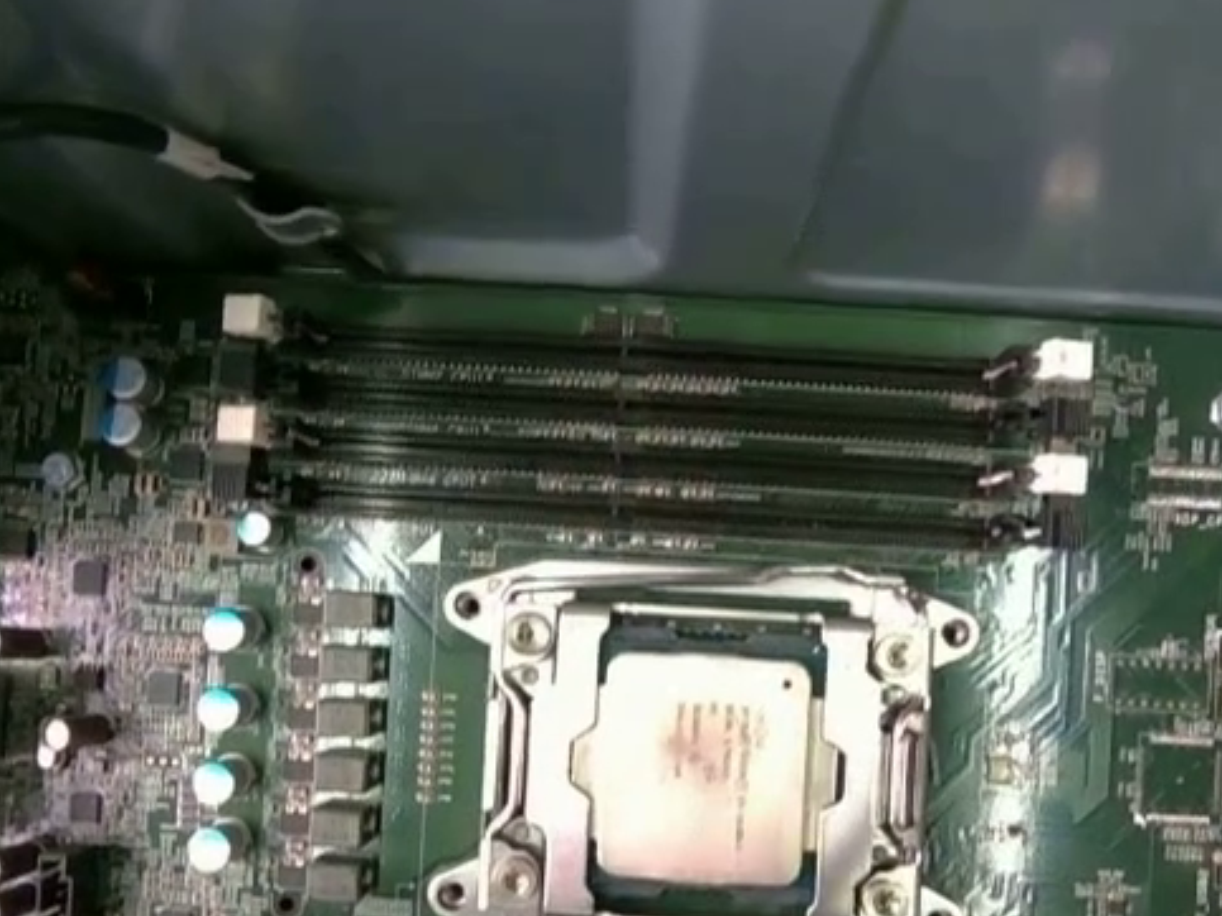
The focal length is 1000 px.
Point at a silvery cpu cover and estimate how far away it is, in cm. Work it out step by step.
Pixel: (547, 745)
Opposite edges: (486, 761), (926, 776)
Span in the image = sqrt((926 - 486)^2 + (776 - 761)^2) = 440 px
Actual span ≈ 8.3 cm
Distance from the camera = focal length * actual span / span in the image = 1000 * 8.3 / 440 = 18.9 cm
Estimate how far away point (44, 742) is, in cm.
18.4
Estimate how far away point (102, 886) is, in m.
0.193
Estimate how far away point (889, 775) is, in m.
0.187
